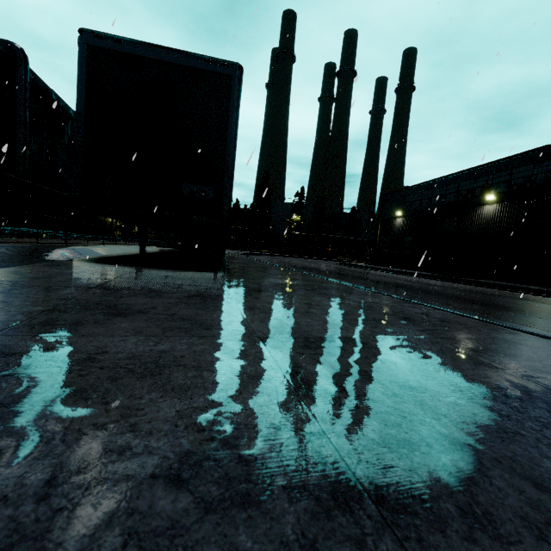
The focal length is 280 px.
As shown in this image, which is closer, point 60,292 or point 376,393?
point 376,393

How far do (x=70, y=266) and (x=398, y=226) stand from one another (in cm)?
2866

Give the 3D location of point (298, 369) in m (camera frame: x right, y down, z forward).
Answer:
(0.10, 0.42, 1.22)

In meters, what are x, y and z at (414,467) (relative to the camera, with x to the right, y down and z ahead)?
(0.35, 0.49, 0.70)

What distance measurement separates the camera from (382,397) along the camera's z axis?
105cm

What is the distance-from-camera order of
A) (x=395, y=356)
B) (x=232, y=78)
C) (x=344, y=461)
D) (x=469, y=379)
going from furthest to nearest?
1. (x=232, y=78)
2. (x=395, y=356)
3. (x=469, y=379)
4. (x=344, y=461)

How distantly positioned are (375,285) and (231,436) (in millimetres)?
8910

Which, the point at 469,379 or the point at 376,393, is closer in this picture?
the point at 376,393

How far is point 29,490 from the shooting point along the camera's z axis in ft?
1.76

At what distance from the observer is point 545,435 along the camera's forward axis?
2.96 ft

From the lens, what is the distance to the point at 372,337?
186 cm

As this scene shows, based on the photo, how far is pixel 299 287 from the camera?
424 cm

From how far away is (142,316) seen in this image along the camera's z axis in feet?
5.93

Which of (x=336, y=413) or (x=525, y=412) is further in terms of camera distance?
(x=525, y=412)

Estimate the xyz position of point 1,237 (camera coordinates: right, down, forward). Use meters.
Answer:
(-9.91, -1.38, 9.95)

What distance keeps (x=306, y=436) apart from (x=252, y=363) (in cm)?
50

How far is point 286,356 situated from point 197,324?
687 millimetres

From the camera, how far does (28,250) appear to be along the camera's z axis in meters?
8.88

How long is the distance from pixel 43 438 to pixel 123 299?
67.9 inches

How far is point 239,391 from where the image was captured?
986 millimetres

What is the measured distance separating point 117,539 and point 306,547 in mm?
323

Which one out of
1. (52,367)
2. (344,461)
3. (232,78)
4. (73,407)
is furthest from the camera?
(232,78)

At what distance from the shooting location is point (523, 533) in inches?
21.7
